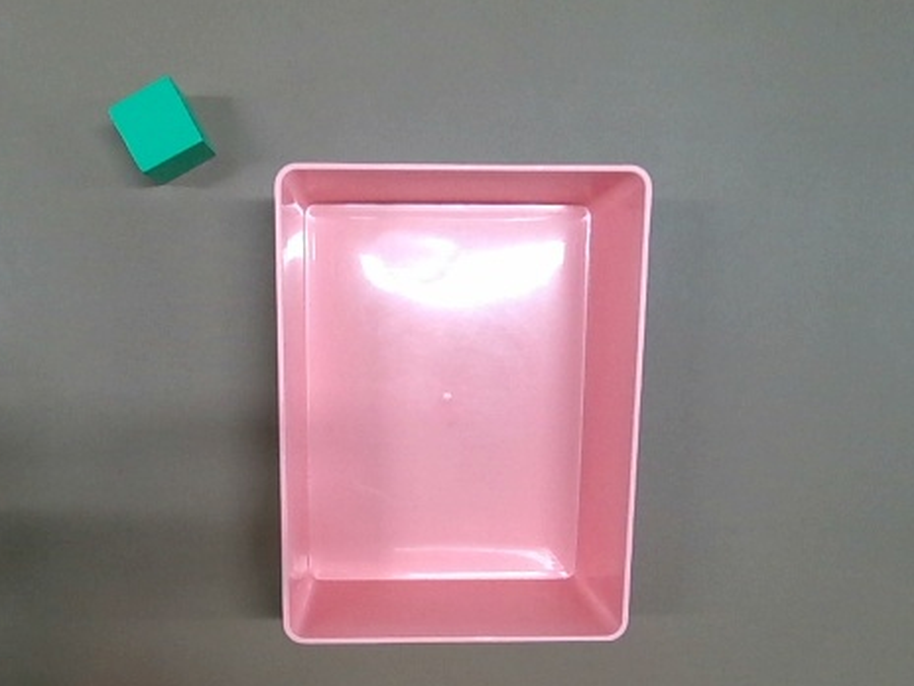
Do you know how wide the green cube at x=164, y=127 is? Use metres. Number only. 0.05
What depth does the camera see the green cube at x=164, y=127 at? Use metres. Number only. 0.52
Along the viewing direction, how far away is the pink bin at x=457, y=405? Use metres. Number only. 0.60
